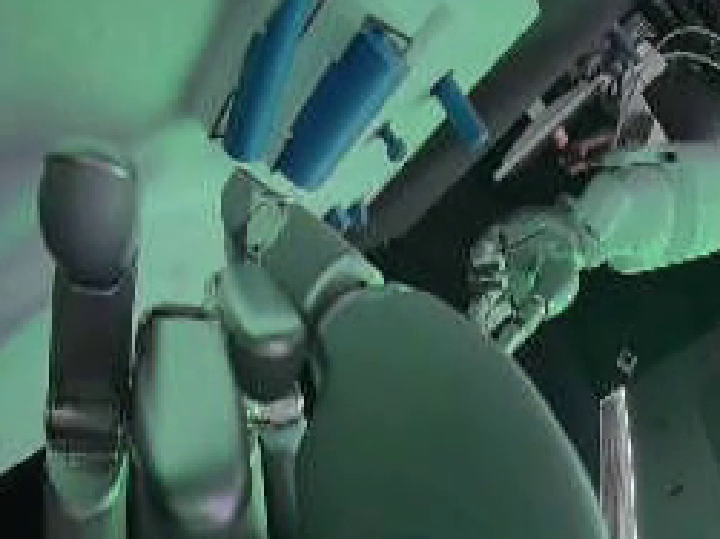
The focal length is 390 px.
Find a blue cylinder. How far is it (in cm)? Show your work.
Pixel: (368, 67)
Edge pixels: (315, 89), (366, 126)
Span in pixels = √((366 − 315)² + (126 − 89)²) = 63 px
Actual span ≈ 2.3 cm
Depth = focal length × actual span ÷ span in pixels = 390 × 2.3 ÷ 63 = 14.2 cm
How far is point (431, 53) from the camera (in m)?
0.205
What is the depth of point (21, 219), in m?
0.105
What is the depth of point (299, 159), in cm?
15.7
